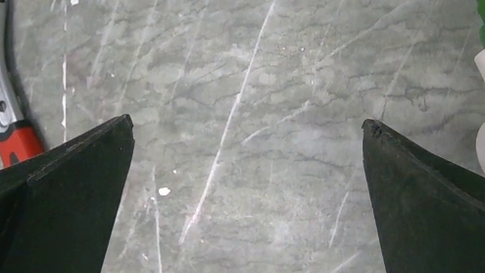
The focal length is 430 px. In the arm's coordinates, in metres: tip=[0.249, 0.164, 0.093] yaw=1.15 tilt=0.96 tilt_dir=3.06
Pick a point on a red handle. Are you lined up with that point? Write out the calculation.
Red handle: pixel (20, 146)
Where the gripper would land, going straight down: (317, 111)
Gap right in the image ≈ -0.207 m
Gap up in the image ≈ -0.031 m
Image right, in the arm's axes = (cos(yaw), sin(yaw)) = (cos(1.15), sin(1.15)) = (0.408, 0.913)
Image up, in the arm's axes = (-sin(yaw), cos(yaw)) = (-0.913, 0.408)
Move = gap right × image right + gap up × image up = -0.207 × (0.408, 0.913) + (-0.031) × (-0.913, 0.408) = (-0.056, -0.202) m
New position = tip + move = (0.249, 0.164) + (-0.056, -0.202) = (0.193, -0.038) m
Length of the move = √((-0.056)² + (-0.202)²) = 0.210 m
Lined up (within 0.02 m)? 0.210 ≥ 0.02, so no
